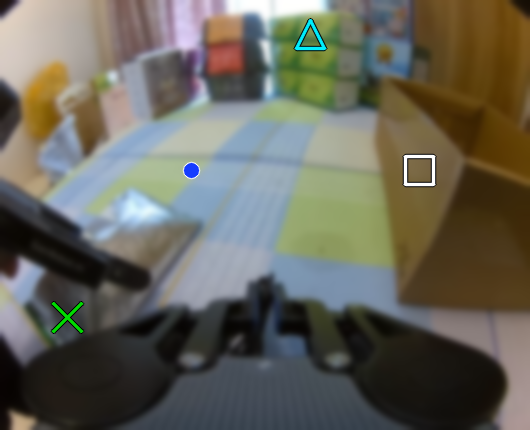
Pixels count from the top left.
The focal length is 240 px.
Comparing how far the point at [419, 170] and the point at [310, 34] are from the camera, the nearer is the point at [419, 170].
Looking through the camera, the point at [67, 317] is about 13.4 cm away.
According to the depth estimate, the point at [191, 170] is 35.9 cm from the camera.
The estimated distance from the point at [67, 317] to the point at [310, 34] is 66.7 cm.
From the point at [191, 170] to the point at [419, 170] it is 30.6 cm.
